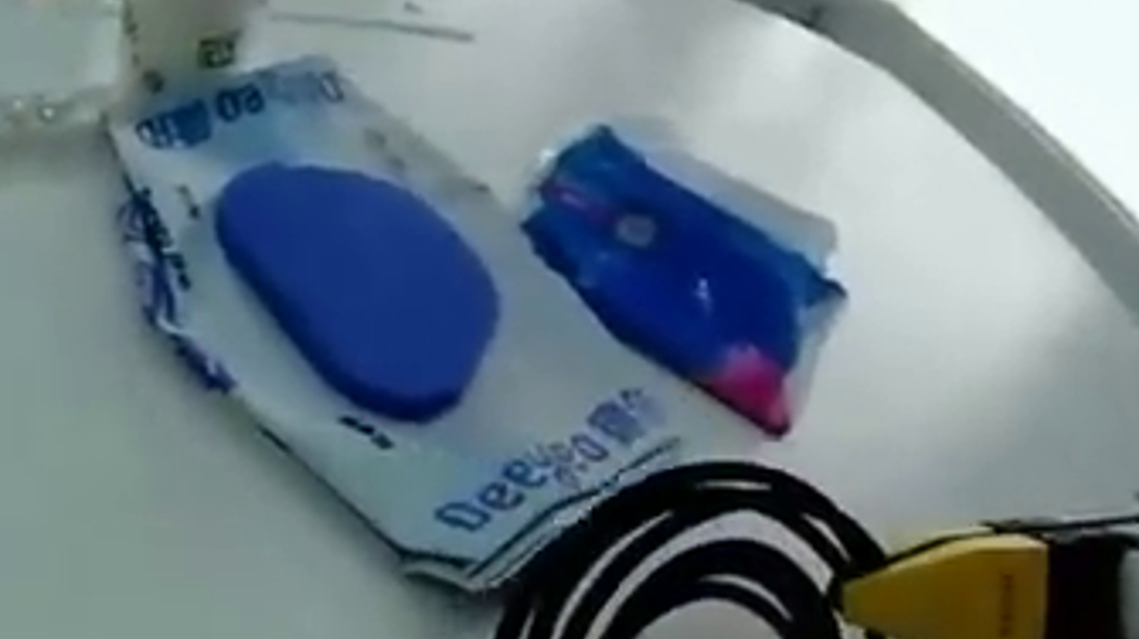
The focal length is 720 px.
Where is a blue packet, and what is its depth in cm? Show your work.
Location: (688, 277)
Edge pixels: (542, 180), (815, 347)
Apparent size = √((815 - 542)² + (347 - 180)²) = 320 px
Real size ≈ 13.3 cm
Distance = focal length × real size / apparent size = 720 × 13.3 / 320 = 29.9 cm
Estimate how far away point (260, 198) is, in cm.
22.2
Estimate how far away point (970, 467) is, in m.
0.330
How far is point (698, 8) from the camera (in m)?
0.755
